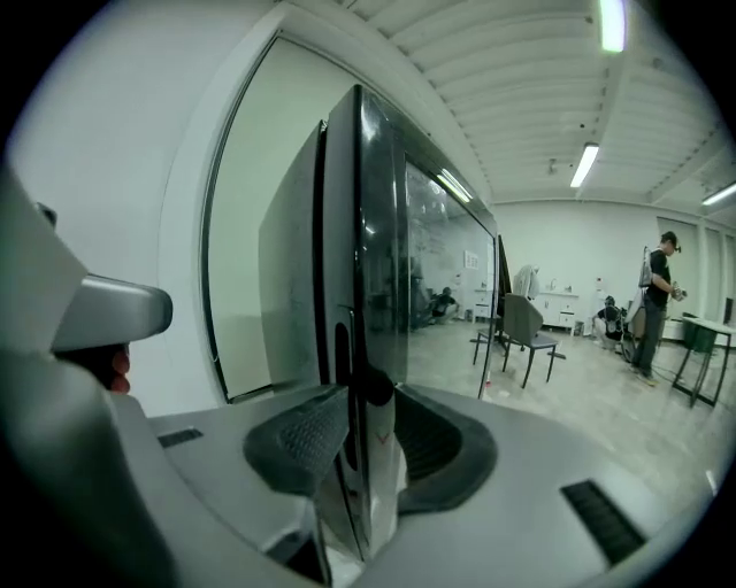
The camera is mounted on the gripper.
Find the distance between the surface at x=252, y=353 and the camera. Approximately 62.5 centimeters.
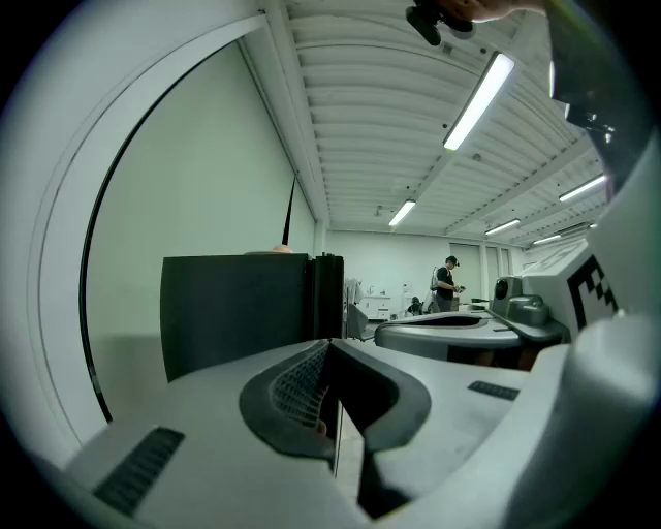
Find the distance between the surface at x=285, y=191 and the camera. Approximately 184.7 centimeters.
